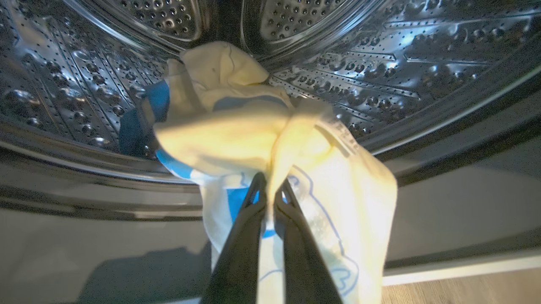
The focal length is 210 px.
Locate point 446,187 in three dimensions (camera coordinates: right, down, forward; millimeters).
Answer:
(113, 26, 129)

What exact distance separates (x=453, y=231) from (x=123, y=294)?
198 millimetres

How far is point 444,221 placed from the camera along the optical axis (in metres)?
0.125

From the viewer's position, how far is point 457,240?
0.118 metres

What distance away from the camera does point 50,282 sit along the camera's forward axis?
0.303 feet

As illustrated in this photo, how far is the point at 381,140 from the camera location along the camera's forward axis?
17.1 cm

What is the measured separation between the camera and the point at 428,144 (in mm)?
144

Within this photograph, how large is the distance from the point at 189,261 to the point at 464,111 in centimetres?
21.0

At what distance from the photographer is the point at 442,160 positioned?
0.443 feet

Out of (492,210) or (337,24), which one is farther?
(337,24)

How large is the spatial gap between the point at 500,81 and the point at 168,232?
236mm

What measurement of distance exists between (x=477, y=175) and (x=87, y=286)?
0.745 feet

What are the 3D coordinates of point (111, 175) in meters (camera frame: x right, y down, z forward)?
(-0.116, 0.021, 0.149)

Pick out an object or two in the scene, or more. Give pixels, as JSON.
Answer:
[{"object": "cream-yellow clothes", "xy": [237, 134]}]

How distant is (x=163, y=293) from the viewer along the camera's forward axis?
0.414 ft

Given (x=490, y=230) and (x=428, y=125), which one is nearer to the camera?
(x=490, y=230)

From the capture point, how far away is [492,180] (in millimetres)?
111
